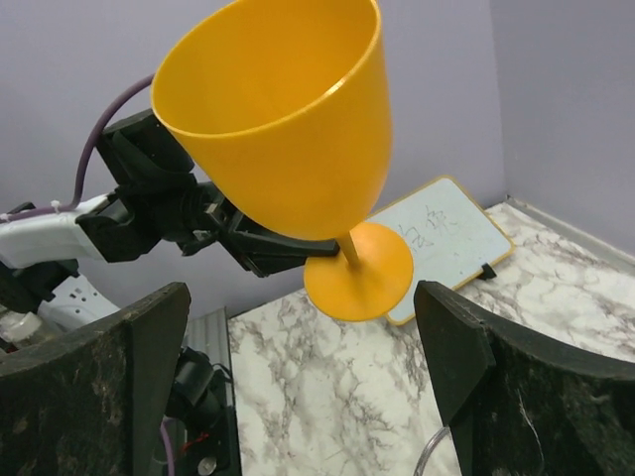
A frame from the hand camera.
The depth at point column 312, row 458 is 55 centimetres.
Seen from the camera, point column 616, row 81 lies at a depth of 58 centimetres.
Point column 142, row 417 appears at a camera distance of 11 centimetres.
From the viewpoint of this photo, point column 48, row 40 is 60 centimetres away.
Comparing point column 237, row 32 and point column 218, row 207, the more distant object is point column 218, row 207.
